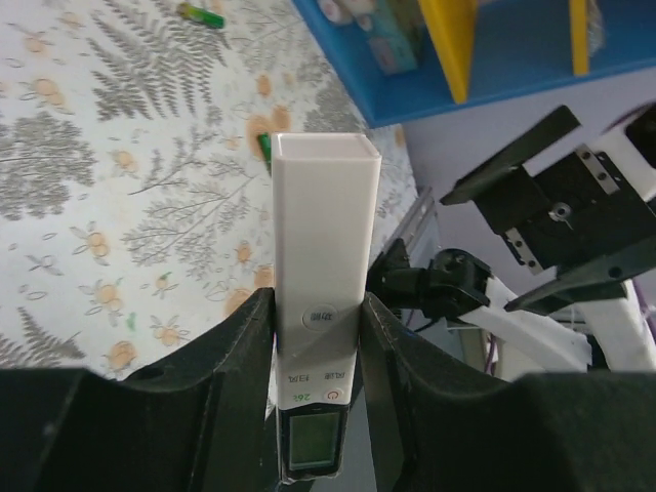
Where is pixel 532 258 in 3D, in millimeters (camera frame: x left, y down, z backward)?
(-181, 8, -340)

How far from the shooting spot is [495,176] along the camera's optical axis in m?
0.309

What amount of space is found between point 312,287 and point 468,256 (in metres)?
0.471

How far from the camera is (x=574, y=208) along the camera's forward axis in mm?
313

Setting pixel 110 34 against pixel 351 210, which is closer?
pixel 351 210

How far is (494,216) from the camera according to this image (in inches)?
13.50

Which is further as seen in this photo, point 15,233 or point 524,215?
point 524,215

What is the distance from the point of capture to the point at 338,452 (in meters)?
0.172

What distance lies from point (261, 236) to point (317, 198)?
11.53 inches

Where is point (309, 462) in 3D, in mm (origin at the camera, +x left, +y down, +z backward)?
(5, 92, -173)

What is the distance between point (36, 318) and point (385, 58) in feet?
1.808

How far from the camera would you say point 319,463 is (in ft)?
0.571

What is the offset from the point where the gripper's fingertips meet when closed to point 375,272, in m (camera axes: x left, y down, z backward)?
(-0.085, 0.016, -0.458)

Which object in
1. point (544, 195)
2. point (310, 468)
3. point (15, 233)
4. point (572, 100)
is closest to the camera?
point (310, 468)

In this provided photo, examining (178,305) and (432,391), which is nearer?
(432,391)

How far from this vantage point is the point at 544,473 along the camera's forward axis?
0.033 m

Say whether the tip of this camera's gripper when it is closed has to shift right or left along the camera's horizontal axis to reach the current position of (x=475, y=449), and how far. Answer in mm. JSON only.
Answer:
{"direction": "right", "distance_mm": 19}

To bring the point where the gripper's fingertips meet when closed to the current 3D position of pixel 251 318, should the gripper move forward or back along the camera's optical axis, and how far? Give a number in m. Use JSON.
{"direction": "back", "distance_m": 0.039}

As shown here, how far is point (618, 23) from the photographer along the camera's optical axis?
0.448 m

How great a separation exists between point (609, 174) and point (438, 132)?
46.1 cm

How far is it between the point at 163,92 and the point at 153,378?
0.294 m

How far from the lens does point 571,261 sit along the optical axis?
32.4 centimetres

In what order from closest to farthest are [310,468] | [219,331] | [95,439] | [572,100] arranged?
[95,439] → [219,331] → [310,468] → [572,100]

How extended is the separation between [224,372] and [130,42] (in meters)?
0.299

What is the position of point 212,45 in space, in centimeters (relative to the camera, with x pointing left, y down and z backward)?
(9.4, -17.9, -35.1)

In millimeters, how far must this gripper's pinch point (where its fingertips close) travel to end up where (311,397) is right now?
37

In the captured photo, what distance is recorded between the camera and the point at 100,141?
0.874 feet
